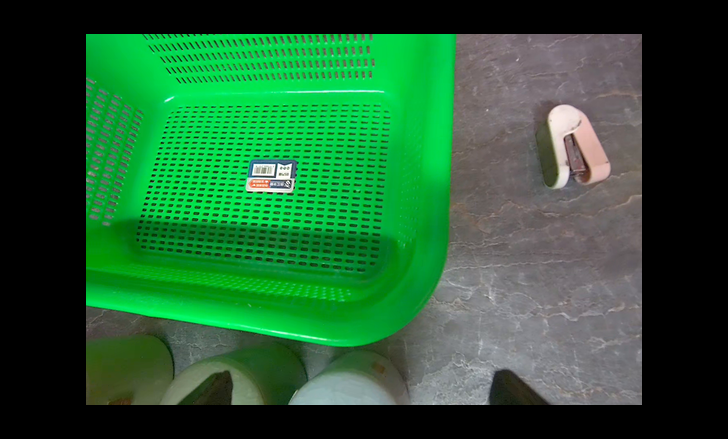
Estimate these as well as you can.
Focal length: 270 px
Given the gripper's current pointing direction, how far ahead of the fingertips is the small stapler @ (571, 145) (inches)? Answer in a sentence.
The fingertips would draw level with the small stapler @ (571, 145) after a forward move of 7.2 inches.

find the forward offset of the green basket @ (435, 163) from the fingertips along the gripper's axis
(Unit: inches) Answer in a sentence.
The gripper's remaining advance to be level with the green basket @ (435, 163) is 4.4 inches.

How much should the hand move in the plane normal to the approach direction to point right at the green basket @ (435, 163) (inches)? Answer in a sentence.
Aiming the tool tip at the green basket @ (435, 163) without moving forward requires 1.9 inches right and 1.9 inches up.

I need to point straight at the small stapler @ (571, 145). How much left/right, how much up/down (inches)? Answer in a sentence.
Centering the claw on the small stapler @ (571, 145) means moving it 7.3 inches right and 1.8 inches up.

